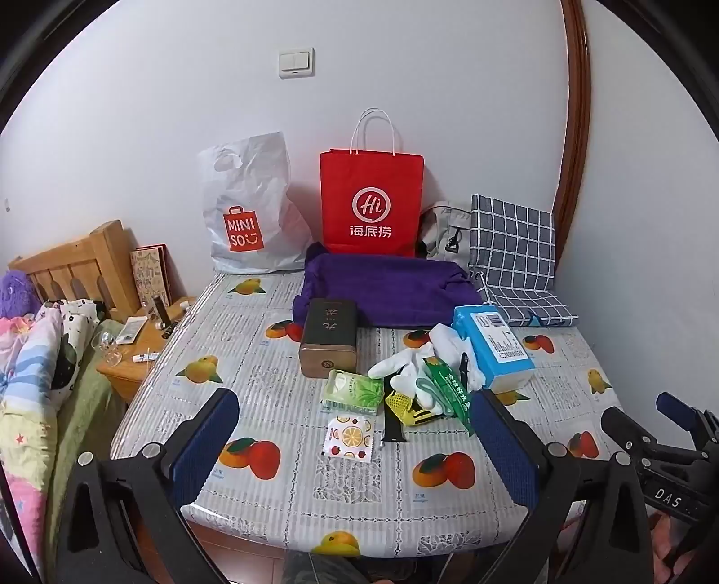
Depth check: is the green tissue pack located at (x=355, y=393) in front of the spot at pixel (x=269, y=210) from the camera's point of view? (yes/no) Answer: Yes.
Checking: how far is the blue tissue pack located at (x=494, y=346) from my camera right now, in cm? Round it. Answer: Approximately 39 centimetres.
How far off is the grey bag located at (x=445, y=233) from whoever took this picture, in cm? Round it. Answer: Approximately 64 centimetres.
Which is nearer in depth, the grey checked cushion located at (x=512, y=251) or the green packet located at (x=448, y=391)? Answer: The green packet.
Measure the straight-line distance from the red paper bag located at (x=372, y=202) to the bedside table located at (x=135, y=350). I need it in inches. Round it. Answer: Approximately 31 inches.
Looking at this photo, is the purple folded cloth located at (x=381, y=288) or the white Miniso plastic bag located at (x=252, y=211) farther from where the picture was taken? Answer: The purple folded cloth.
